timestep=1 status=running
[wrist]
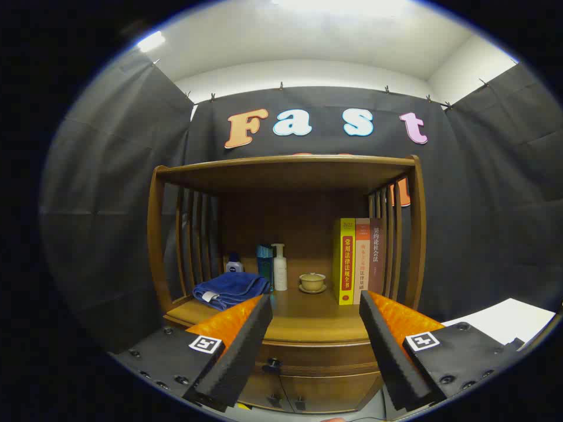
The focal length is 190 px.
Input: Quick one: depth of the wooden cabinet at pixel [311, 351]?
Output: approx. 26.4 centimeters
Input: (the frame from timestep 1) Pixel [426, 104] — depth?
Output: approx. 90.8 centimeters
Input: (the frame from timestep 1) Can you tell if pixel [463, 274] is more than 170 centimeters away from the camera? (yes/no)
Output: no
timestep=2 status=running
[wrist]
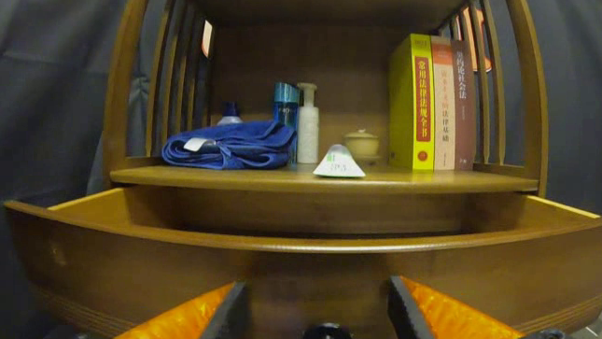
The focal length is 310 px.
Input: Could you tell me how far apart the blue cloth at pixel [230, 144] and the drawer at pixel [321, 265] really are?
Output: approx. 30.7 centimeters
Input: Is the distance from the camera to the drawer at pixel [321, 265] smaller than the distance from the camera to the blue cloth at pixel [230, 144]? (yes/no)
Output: yes
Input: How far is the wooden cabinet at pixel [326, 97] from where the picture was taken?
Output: approx. 65.4 centimeters
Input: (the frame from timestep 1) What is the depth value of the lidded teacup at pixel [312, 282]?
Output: approx. 54.0 centimeters
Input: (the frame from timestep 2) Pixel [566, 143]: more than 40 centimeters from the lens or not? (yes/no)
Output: yes
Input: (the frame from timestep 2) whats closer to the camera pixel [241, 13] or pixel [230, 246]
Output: pixel [230, 246]
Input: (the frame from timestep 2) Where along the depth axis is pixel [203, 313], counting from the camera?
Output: approx. 11.4 centimeters
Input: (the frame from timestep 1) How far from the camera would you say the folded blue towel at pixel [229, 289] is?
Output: approx. 45.5 centimeters
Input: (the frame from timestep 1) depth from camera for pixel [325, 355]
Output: approx. 25.8 centimeters
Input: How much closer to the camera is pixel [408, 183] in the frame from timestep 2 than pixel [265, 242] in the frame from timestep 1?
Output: 36.5 centimeters
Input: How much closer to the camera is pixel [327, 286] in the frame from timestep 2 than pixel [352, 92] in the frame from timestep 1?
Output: 85.8 centimeters
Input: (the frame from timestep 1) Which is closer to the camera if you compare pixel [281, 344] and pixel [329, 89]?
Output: pixel [281, 344]
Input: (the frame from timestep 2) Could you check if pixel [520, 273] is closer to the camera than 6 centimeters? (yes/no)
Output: no
